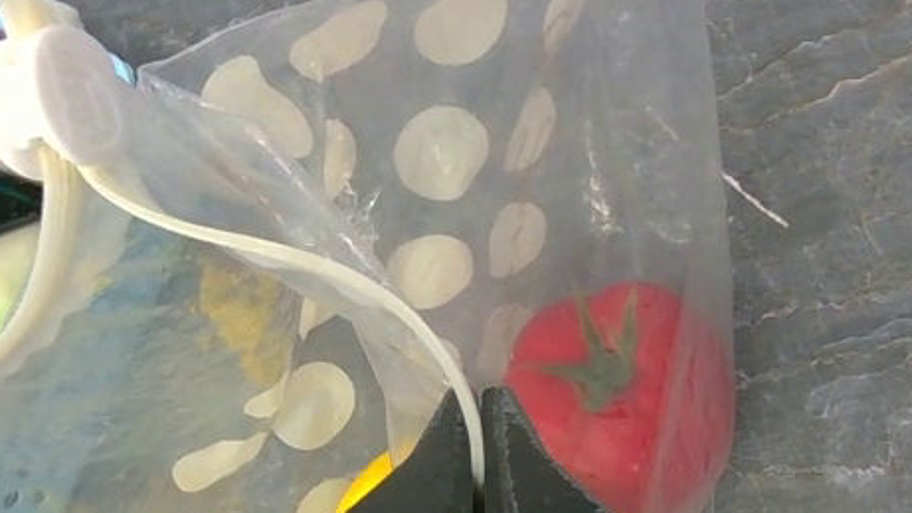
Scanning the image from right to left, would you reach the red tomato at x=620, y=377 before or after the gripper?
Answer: before
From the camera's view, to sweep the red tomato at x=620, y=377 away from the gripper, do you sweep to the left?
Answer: no
